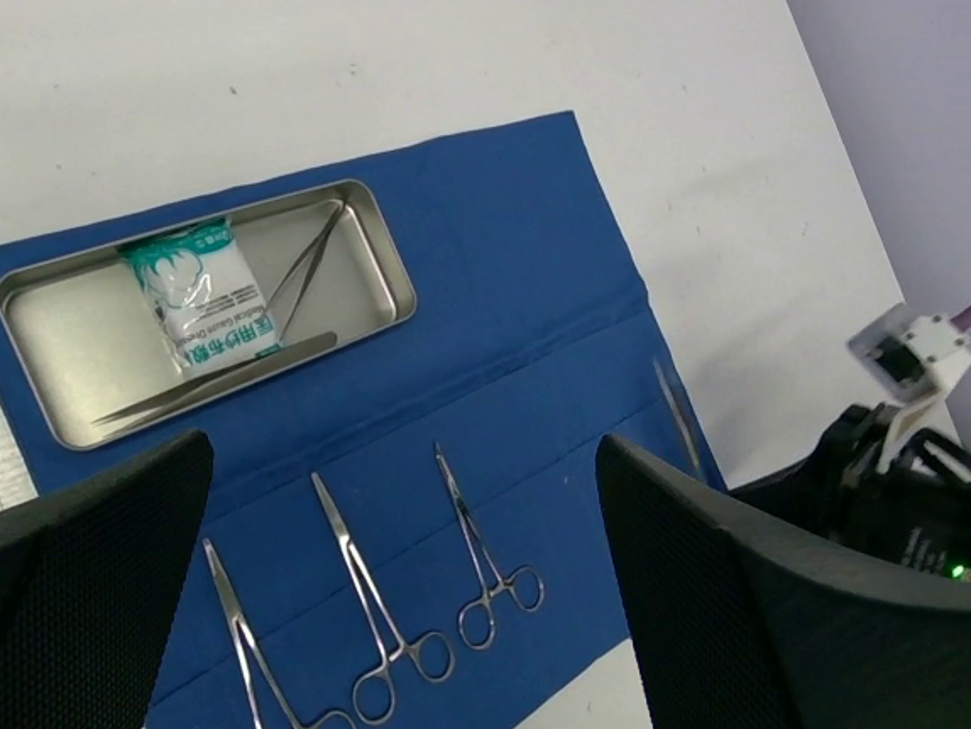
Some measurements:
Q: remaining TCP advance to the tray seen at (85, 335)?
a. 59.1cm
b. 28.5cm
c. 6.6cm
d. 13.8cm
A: d.
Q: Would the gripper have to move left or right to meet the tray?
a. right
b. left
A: b.
